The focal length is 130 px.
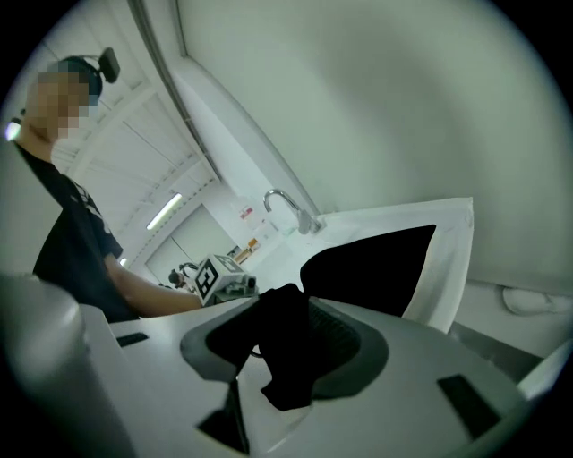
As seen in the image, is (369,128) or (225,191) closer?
(369,128)

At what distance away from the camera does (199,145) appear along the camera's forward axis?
2039 millimetres

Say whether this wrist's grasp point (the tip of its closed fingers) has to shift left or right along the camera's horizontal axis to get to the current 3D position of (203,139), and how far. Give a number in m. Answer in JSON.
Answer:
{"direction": "left", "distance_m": 1.276}

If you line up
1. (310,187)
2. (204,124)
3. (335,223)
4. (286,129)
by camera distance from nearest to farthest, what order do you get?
(335,223) → (286,129) → (310,187) → (204,124)

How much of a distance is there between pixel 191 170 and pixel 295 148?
311.7cm

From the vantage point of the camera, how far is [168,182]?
232.1 cm

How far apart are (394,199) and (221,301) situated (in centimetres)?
54.0

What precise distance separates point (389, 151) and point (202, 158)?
10.917 ft

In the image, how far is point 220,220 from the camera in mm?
4343

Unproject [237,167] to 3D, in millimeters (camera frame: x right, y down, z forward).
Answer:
(-458, -591, 1175)

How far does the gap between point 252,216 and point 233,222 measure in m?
2.94

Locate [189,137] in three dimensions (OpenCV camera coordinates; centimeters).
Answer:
(-157.9, -151.7, 166.7)

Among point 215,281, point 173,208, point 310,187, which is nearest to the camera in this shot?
point 215,281

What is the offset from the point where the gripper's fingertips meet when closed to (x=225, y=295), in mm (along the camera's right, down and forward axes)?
(-87, 49, 79)

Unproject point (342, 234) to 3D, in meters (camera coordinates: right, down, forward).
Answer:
(0.185, 0.017, 0.422)

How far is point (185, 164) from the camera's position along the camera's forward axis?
7.841ft

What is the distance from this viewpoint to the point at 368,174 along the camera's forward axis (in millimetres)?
400

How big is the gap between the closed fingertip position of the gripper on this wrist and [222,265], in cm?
15.8

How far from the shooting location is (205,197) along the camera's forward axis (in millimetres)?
4216

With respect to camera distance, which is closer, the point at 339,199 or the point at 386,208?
the point at 386,208

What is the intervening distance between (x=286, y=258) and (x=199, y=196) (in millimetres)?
4712

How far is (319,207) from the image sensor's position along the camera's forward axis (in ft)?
2.73

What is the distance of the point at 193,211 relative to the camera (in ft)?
13.81

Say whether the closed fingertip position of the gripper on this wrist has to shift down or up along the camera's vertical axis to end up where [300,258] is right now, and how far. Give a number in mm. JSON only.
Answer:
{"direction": "down", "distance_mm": 106}

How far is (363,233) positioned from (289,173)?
0.59 metres

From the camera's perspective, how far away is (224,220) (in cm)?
435.1
